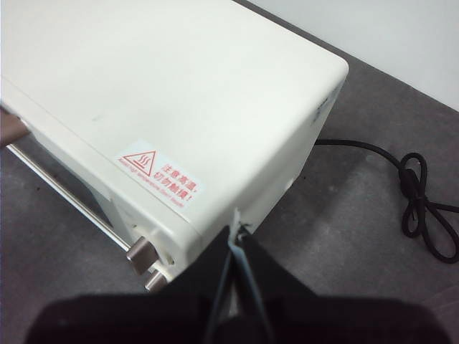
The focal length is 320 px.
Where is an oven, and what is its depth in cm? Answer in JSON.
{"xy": [143, 87], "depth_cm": 22.5}
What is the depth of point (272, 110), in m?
0.226
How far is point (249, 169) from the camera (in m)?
0.199
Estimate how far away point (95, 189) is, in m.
0.217
